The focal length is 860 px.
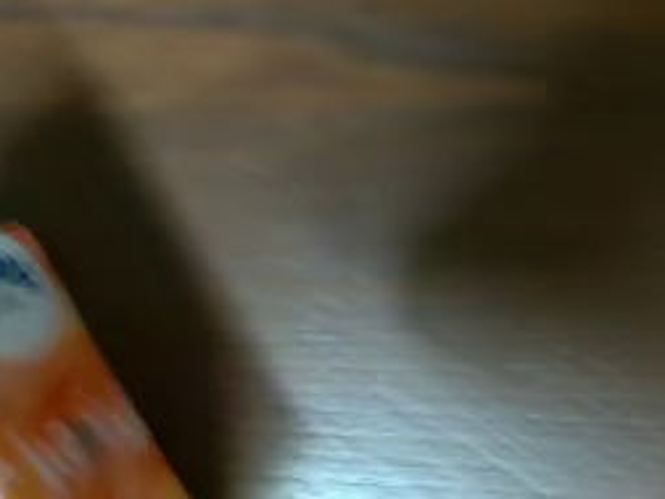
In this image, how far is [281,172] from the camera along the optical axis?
140 mm

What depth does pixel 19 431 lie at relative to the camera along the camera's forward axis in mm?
116

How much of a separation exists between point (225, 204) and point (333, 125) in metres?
0.022

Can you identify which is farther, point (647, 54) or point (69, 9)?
point (69, 9)

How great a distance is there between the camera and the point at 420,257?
0.135m

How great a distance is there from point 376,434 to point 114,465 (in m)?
0.042

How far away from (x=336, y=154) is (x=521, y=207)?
0.029m

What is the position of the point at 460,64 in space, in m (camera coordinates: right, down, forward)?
(0.018, -0.027, 0.132)

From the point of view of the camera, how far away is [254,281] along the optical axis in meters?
0.142

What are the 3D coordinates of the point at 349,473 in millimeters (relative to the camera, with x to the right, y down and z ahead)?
(2, 37, 141)

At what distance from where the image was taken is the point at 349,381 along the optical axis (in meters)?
0.140

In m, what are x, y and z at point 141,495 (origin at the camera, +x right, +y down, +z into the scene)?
(-0.031, 0.040, 0.134)

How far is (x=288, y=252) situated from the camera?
0.461 ft

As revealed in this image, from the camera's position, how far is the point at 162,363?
14.8cm

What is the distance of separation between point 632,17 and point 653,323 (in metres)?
0.042

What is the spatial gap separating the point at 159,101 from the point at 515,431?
7.8 centimetres

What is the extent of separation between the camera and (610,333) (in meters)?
0.130

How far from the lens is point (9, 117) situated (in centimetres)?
15.1

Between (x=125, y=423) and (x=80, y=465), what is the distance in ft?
0.061
